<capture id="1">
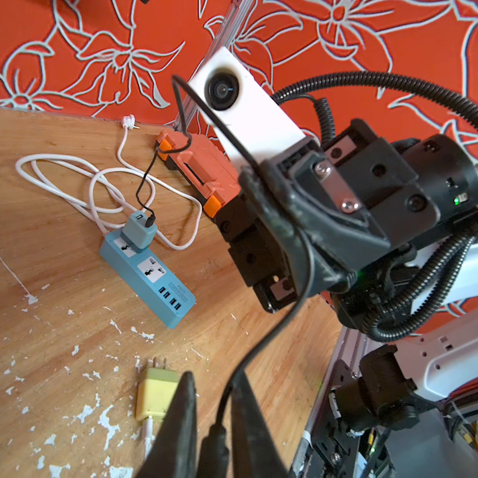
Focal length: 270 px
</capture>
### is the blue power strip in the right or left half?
left

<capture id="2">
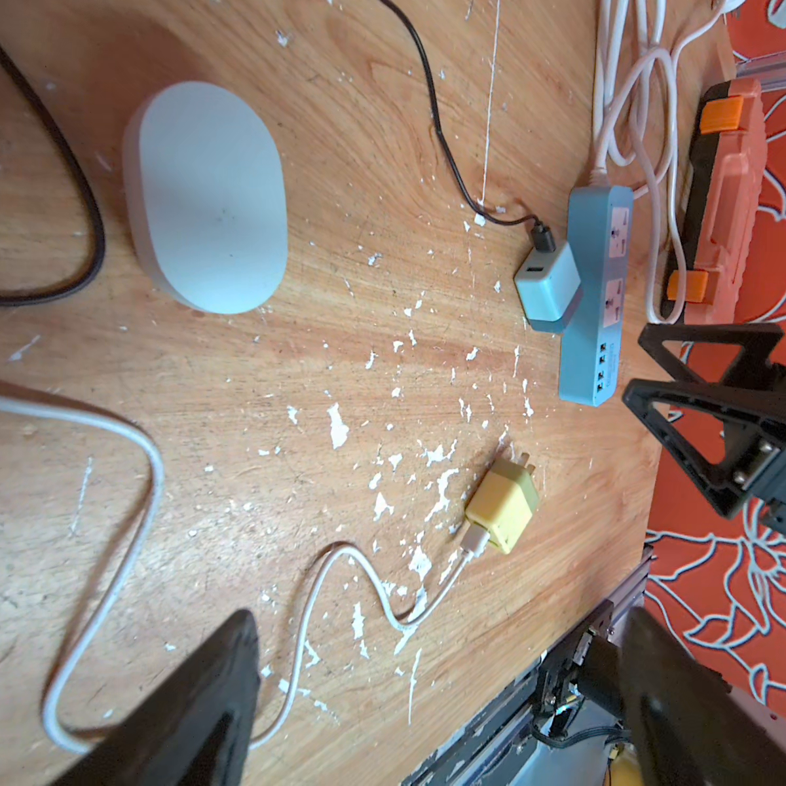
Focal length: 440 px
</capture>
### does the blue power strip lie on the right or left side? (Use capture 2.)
right

